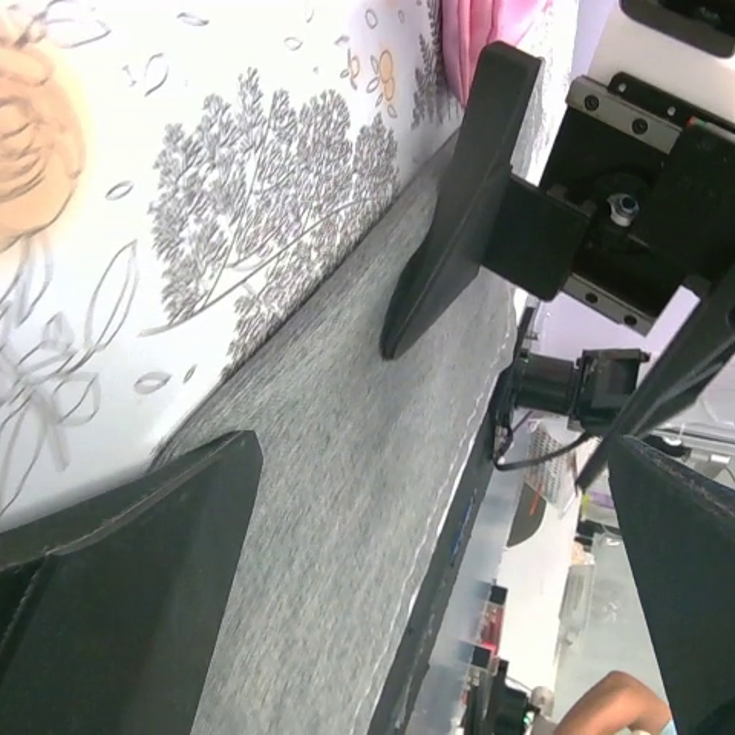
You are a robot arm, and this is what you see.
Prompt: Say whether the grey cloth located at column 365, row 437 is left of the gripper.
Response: yes

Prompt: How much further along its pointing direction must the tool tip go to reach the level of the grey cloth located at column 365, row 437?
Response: about 52 mm

